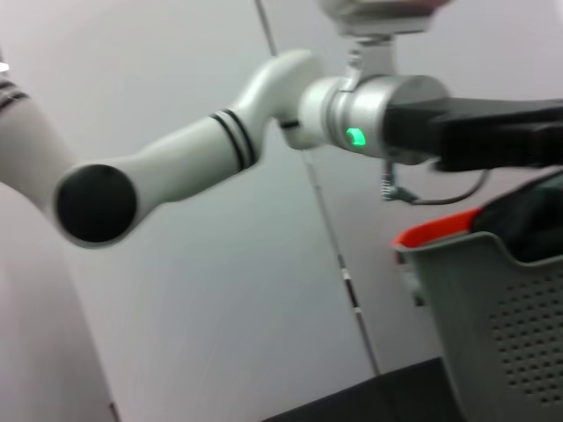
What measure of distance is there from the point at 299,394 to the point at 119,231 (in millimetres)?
431

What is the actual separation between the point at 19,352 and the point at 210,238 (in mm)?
2015

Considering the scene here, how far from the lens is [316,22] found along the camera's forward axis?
0.779 m

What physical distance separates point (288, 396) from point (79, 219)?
453 millimetres

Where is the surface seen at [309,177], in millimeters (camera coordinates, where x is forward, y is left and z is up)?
(778, -32, 52)

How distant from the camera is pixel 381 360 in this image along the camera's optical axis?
757mm

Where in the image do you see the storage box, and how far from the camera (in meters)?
(493, 308), 0.460 meters

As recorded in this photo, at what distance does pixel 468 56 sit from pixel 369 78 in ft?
1.301

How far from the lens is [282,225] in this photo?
30.59 inches

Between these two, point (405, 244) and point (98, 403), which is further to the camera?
point (98, 403)

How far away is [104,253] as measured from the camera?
791mm

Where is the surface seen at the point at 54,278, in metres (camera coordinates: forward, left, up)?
(2.395, 1.036, -0.293)

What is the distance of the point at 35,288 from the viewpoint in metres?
2.401

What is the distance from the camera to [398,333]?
0.757 metres

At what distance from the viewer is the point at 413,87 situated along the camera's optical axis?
1.360 ft

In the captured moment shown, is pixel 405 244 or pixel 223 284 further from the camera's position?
pixel 223 284

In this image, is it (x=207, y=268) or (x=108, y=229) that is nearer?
(x=108, y=229)

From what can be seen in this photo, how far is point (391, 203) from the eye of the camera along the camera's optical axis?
76.9 cm
